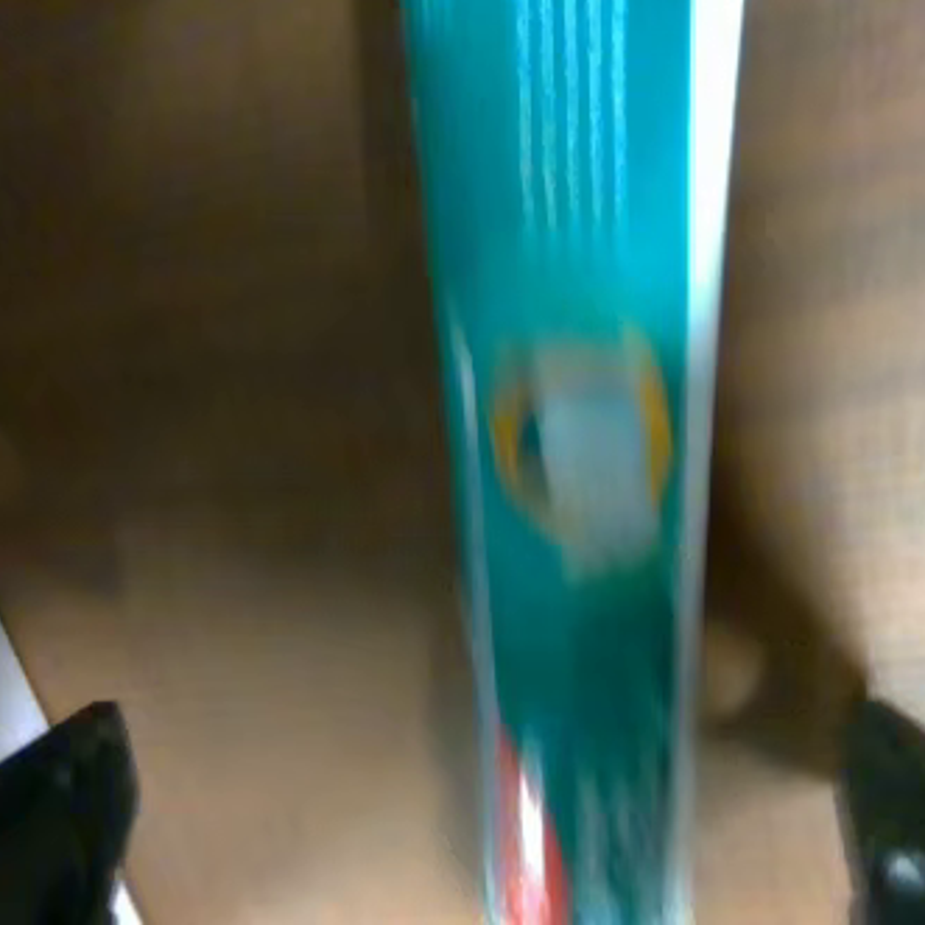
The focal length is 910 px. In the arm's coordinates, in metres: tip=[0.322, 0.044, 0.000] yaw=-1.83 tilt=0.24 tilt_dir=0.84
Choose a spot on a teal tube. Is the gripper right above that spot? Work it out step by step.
Teal tube: at (568, 12)
Spot straight below the gripper: (485, 684)
Error right in the image ≈ 0.009 m
Error up in the image ≈ 0.071 m
Image right, in the arm's axes = (cos(yaw), sin(yaw)) = (cos(-1.83), sin(-1.83)) = (-0.256, -0.967)
Image up, in the arm's axes = (-sin(yaw), cos(yaw)) = (0.967, -0.256)
Move = error right × image right + error up × image up = 0.009 × (-0.256, -0.967) + 0.071 × (0.967, -0.256) = (0.066, -0.027) m
Goal = tip + move = (0.322, 0.044) + (0.066, -0.027) = (0.388, 0.017) m
Distance to move = √(0.066² + (-0.027)²) = 0.071 m
Lined up (within 0.02 m)? 0.071 ≥ 0.02, so no
